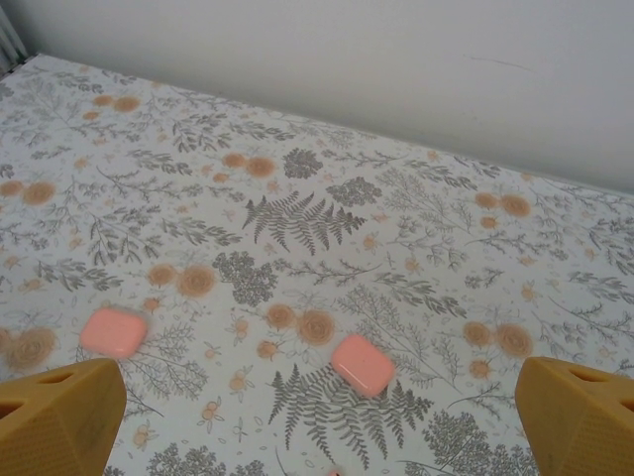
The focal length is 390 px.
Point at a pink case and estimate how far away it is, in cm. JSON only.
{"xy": [360, 362], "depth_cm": 37.9}
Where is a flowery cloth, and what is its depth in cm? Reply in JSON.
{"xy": [264, 235], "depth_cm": 48.8}
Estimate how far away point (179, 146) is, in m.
0.575
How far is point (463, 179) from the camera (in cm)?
56.0
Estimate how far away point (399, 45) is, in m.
0.531
